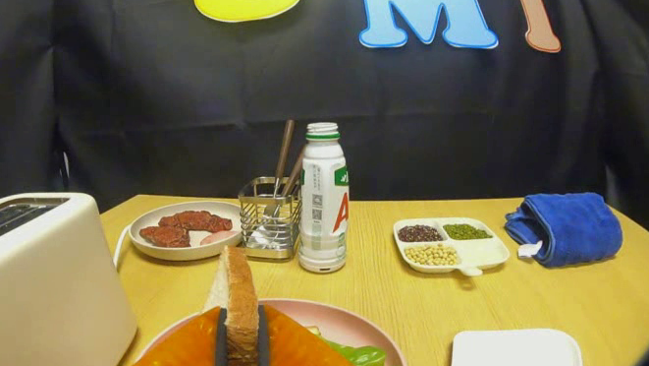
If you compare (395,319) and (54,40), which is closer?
(395,319)

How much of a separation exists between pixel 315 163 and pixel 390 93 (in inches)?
16.02

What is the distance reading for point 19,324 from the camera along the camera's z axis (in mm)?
94

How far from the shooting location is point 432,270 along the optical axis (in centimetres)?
37.6

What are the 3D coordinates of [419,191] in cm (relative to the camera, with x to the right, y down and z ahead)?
(22.5, 2.2, 73.4)

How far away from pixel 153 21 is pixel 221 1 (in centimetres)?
18.5

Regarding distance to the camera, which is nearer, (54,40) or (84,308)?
(84,308)

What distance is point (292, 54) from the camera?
662 mm

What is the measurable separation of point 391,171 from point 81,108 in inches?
33.11

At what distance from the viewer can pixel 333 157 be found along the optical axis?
1.194 ft

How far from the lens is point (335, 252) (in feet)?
1.288

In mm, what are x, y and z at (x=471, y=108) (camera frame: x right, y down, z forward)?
(355, -192, 684)

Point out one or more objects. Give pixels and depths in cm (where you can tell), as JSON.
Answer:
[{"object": "pink plate", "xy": [363, 328], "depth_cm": 25.6}, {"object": "wire cutlery holder", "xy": [270, 214]}, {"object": "folded blue cloth", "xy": [565, 227]}, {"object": "white toaster", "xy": [0, 298], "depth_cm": 8.7}, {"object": "white bottle", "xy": [324, 200], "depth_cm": 37.0}]

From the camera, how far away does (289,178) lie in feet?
1.517

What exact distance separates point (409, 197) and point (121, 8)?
3.050 feet

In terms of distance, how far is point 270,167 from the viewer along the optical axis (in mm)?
724

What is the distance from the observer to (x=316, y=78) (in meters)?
0.675

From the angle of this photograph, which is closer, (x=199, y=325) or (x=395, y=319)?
(x=199, y=325)
